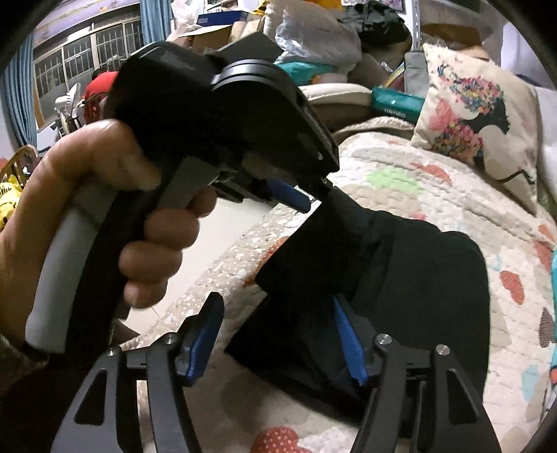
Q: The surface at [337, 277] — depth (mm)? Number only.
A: 146
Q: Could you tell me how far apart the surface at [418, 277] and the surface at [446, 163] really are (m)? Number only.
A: 0.38
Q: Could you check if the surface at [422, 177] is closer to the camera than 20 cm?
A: No
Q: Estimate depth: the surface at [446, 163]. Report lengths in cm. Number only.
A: 33
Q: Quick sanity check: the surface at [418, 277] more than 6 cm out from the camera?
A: Yes
